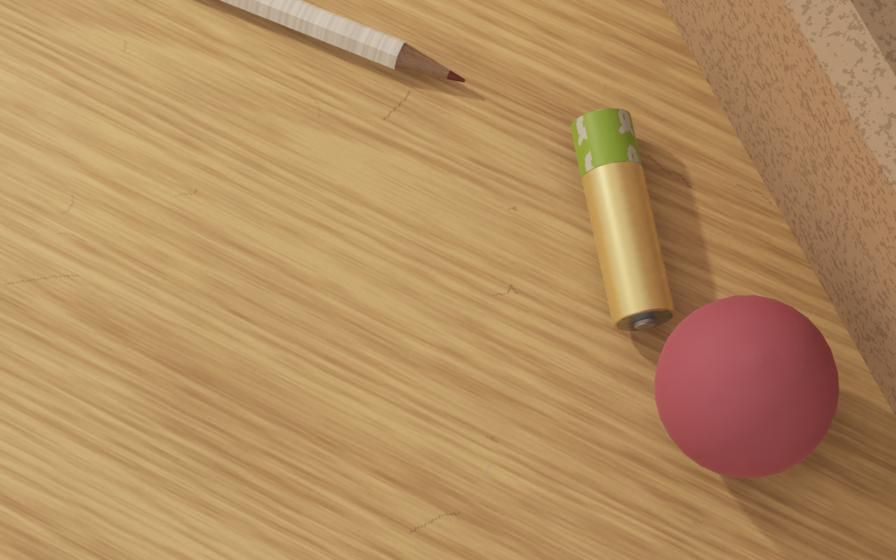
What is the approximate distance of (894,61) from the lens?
1.732ft

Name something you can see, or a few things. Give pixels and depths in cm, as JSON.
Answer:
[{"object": "ball", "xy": [746, 386], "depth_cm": 46.5}]

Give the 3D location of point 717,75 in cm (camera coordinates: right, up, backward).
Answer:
(6.3, 4.8, -52.0)

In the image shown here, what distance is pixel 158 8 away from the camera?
1.760 ft

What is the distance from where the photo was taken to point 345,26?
1.728ft

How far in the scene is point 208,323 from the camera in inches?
20.11

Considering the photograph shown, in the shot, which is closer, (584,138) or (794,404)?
(794,404)

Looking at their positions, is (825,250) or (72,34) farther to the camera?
(72,34)

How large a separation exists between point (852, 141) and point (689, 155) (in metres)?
0.076

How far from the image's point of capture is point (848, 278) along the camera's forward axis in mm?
492

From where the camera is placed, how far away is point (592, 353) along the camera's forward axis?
508 millimetres

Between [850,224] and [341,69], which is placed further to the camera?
[341,69]

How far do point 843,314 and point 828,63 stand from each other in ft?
0.257

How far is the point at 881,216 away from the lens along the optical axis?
1.490ft

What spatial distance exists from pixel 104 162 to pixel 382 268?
0.232 ft

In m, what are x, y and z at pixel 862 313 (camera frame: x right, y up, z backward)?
(0.092, -0.008, -0.494)

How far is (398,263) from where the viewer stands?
51.5 centimetres

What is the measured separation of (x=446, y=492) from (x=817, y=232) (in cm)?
10.1
